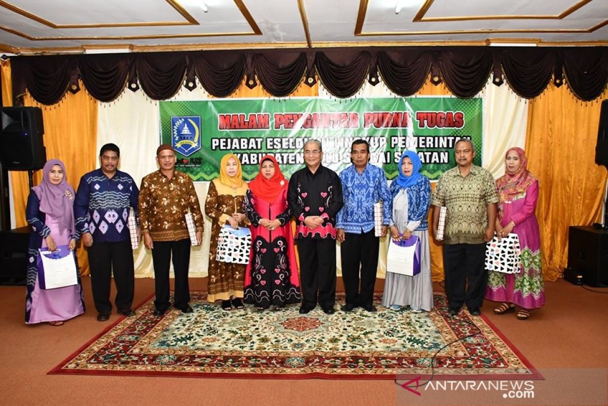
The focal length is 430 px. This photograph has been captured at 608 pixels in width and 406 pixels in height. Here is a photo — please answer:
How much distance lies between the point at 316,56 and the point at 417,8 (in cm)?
138

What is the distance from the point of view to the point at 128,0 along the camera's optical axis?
12.4ft

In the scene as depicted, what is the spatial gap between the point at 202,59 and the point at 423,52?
2591 mm

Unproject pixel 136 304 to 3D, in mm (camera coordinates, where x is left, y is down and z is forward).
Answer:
(1674, 1013, 4297)

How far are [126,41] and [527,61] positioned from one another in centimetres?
466

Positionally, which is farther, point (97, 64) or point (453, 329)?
point (97, 64)

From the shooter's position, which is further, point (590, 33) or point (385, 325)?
point (590, 33)

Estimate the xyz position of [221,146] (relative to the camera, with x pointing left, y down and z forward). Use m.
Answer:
(1.01, -0.68, 5.26)

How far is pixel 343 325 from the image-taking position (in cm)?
361

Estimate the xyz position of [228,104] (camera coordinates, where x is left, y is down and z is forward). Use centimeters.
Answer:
(91, -119, 524)

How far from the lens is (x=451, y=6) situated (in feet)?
13.1

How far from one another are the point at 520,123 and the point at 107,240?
185 inches

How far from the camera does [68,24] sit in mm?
4434

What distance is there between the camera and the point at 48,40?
16.1 ft

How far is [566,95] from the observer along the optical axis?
5145 mm

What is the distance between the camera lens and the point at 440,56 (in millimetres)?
5031

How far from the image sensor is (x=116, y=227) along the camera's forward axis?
12.2 ft

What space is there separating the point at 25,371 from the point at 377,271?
12.5 ft

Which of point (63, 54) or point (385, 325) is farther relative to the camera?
point (63, 54)

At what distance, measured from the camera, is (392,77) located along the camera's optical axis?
16.5 ft

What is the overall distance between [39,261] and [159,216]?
3.45 feet
